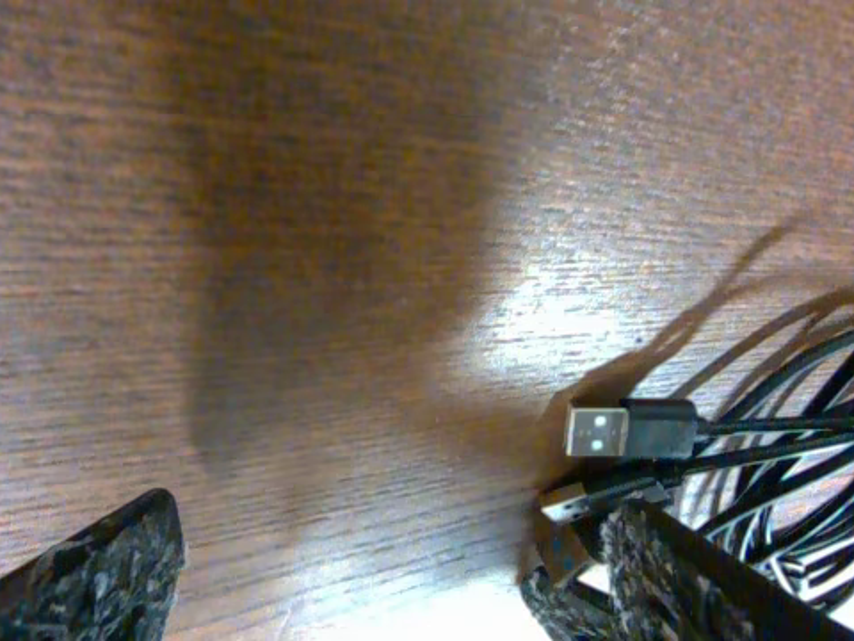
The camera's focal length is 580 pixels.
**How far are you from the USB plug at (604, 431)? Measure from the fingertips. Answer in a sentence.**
It measures 6.5 cm.

